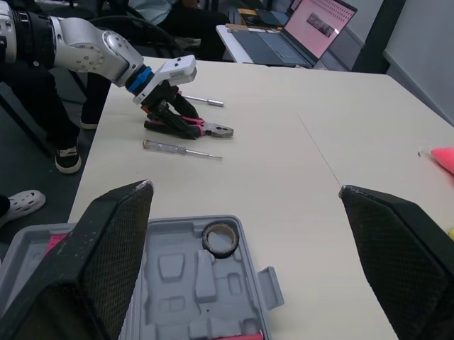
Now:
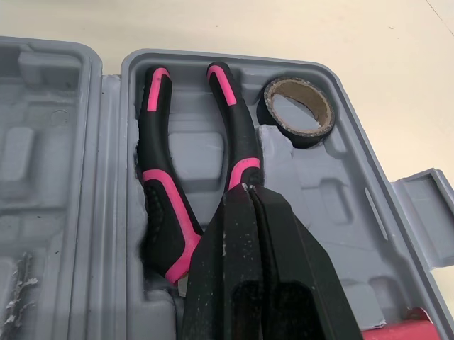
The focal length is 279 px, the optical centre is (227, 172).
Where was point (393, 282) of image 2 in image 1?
[256, 321]
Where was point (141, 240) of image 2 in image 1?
[146, 303]
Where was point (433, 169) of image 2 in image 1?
[268, 267]
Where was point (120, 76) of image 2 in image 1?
hidden
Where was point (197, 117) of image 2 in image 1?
[172, 247]
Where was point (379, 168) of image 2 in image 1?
[252, 267]
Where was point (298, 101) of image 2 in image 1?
[222, 234]
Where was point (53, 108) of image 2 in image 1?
hidden
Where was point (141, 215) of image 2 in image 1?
[146, 293]
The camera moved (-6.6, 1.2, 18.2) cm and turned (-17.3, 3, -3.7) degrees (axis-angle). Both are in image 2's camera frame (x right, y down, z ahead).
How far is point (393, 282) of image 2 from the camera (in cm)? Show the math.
Same point in image 1: (256, 321)
Lens distortion: small
With the camera's turn undone = (256, 321) rotated by (17.3, -3, 3.7) degrees = (233, 226)
Parallax in x = 233 − 393 = -160 px
Pixels from centre = 233 − 227 = 6 px
Depth = (focal length × move right − pixels from centre × move ahead) / parallax = (279 × (-6.6) − 6 × 18.2) / (-160) = (-1841.4 − 109.2) / (-160) = -1950.6 / (-160) = 12.2 cm
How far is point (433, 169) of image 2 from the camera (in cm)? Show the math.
Same point in image 1: (268, 267)
Lens distortion: small
With the camera's turn undone = (268, 267) rotated by (17.3, -3, 3.7) degrees = (248, 181)
Parallax in x = 248 − 433 = -185 px
Pixels from centre = 248 − 227 = 21 px
Depth = (focal length × move right − pixels from centre × move ahead) / parallax = (279 × (-6.6) − 21 × 18.2) / (-185) = (-1841.4 − 382.2) / (-185) = -2223.6 / (-185) = 12.0 cm
